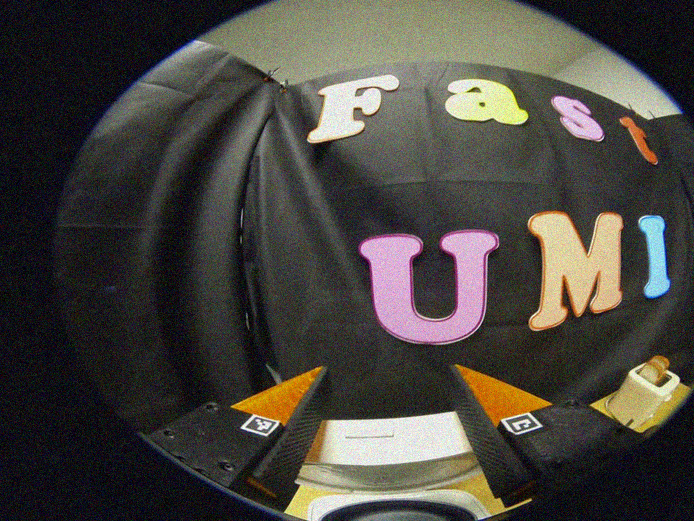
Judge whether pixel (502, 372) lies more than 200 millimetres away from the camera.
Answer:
yes
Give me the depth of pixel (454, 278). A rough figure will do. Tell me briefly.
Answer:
Somewhere near 448 millimetres.
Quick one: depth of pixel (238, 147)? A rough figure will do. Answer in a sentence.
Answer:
That's 508 millimetres.
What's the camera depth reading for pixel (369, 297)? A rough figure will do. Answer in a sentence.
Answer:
I'd say 501 millimetres.
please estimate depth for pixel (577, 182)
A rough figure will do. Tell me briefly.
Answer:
Around 308 millimetres.
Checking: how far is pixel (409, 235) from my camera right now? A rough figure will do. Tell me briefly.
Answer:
Close to 482 millimetres.
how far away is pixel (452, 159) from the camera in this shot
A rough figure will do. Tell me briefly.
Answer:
Estimated at 436 millimetres.
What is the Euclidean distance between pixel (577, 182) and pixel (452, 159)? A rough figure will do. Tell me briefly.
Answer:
approx 329 millimetres
